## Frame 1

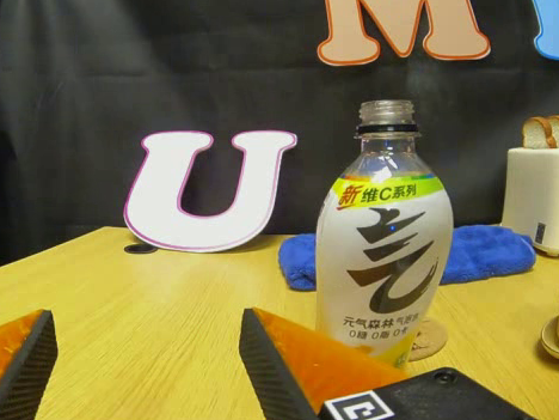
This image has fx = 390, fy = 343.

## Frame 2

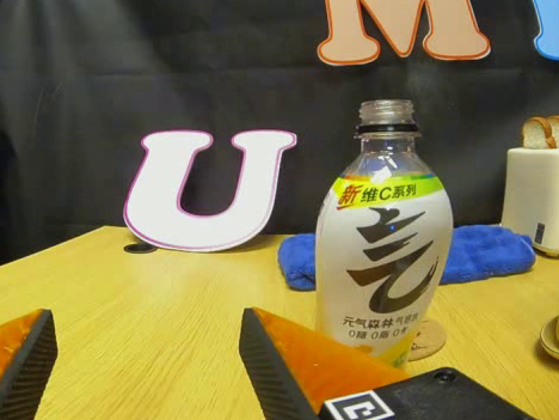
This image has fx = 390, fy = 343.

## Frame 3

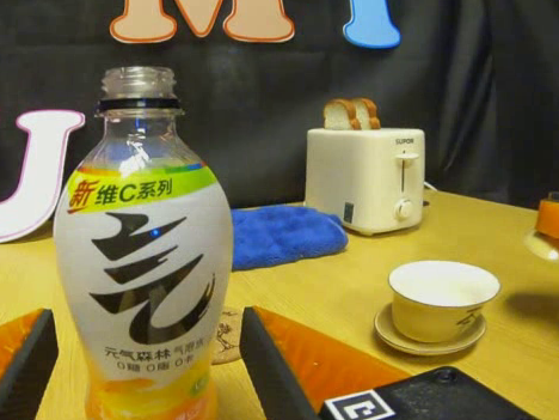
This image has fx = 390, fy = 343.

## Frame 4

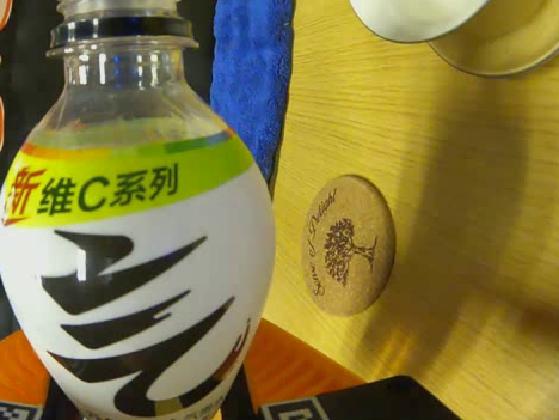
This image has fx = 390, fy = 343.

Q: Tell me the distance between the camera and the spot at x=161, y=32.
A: 7.8 cm.
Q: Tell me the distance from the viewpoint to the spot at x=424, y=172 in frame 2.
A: 17.7 cm.
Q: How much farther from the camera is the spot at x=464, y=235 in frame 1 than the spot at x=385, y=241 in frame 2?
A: 40.4 cm.
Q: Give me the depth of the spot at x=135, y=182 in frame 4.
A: 6.9 cm.
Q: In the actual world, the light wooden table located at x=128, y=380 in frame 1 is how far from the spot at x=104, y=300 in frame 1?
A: 18.7 cm.
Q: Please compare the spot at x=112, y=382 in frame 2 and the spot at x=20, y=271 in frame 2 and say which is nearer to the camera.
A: The spot at x=112, y=382 in frame 2.
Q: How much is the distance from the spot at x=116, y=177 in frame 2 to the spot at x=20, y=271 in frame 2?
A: 41.3 cm.
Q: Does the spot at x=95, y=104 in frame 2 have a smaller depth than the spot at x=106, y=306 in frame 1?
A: Nope.
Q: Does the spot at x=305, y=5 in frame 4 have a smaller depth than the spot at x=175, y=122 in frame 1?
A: Yep.
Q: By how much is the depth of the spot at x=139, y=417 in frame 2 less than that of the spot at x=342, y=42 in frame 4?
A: 6.3 cm.
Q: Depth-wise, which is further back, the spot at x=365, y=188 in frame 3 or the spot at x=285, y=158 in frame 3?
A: The spot at x=285, y=158 in frame 3.
